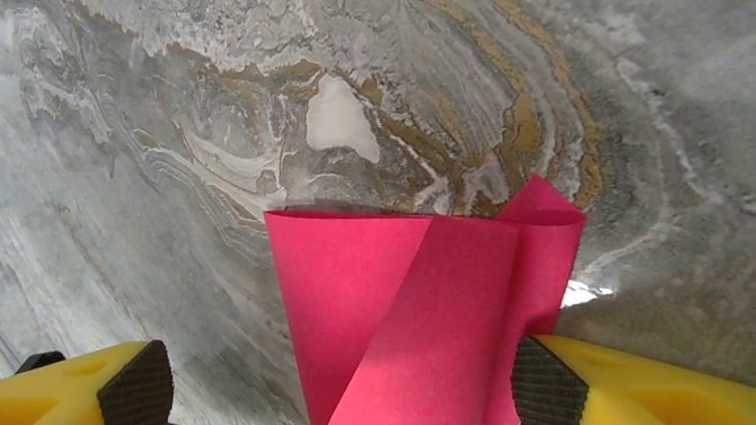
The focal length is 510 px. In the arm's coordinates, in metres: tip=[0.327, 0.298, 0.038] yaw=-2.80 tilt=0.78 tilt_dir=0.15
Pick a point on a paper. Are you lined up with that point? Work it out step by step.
Paper: pixel (410, 308)
Spot straight below the gripper: (346, 360)
Gap right in the picture ≈ 0.007 m
Gap up in the picture ≈ 0.009 m
Picture right, in the arm's axes = (cos(yaw), sin(yaw)) = (cos(-2.80), sin(-2.80)) = (-0.942, -0.335)
Picture up, in the arm's axes = (-sin(yaw), cos(yaw)) = (0.335, -0.942)
Move = gap right × picture right + gap up × picture up = 0.007 × (-0.942, -0.335) + 0.009 × (0.335, -0.942) = (-0.004, -0.011) m
New position = tip + move = (0.327, 0.298) + (-0.004, -0.011) = (0.323, 0.287) m
Distance to move = √((-0.004)² + (-0.011)²) = 0.012 m
Lined up (within 0.02 m)? 0.012 < 0.02, so yes
